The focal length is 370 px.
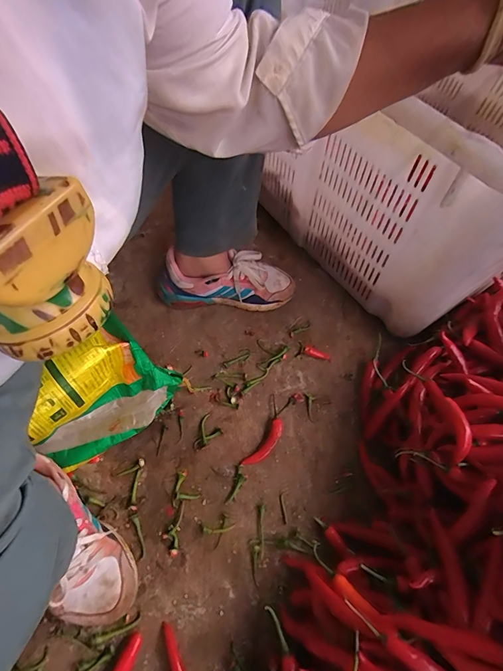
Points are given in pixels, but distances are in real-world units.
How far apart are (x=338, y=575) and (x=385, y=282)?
0.415 meters

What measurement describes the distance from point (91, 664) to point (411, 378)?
0.532m

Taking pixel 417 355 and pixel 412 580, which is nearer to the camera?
pixel 412 580

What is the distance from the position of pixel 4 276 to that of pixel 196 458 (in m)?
0.469

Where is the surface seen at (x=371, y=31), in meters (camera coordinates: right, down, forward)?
(0.093, -0.233, 0.287)

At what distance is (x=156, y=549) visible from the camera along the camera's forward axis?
0.484 m

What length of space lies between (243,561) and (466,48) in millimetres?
567

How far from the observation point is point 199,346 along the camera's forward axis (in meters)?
0.638

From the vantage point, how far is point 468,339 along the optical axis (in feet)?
1.915

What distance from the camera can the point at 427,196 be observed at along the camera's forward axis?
0.451 metres

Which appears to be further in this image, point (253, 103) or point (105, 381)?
point (105, 381)

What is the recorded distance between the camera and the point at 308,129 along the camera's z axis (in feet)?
1.072

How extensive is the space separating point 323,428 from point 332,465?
57mm

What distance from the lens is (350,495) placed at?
550 millimetres

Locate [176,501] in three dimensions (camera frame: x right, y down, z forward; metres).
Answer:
(-0.104, 0.228, 0.513)

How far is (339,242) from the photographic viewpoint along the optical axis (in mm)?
638

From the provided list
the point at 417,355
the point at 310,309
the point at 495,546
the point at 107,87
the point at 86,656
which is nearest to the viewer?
the point at 107,87

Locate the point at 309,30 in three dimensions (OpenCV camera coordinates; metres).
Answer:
(0.045, -0.236, 0.289)

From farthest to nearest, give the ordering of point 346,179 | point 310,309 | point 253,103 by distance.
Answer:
point 310,309
point 346,179
point 253,103

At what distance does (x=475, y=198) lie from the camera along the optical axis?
392mm

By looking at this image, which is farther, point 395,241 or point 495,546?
point 395,241

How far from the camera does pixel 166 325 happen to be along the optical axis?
0.650m

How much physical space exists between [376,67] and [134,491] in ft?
1.796
